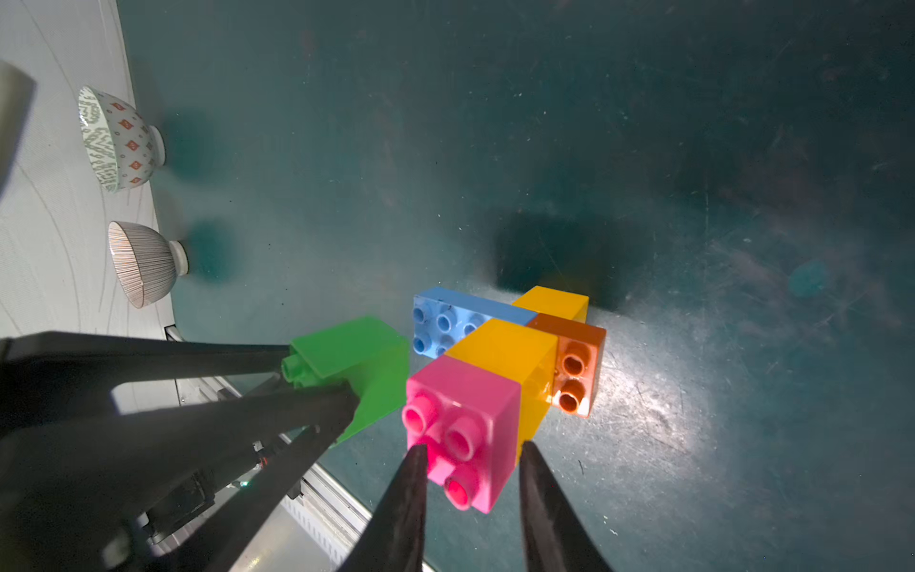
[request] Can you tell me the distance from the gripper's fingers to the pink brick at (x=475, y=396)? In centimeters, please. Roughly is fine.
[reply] 2 cm.
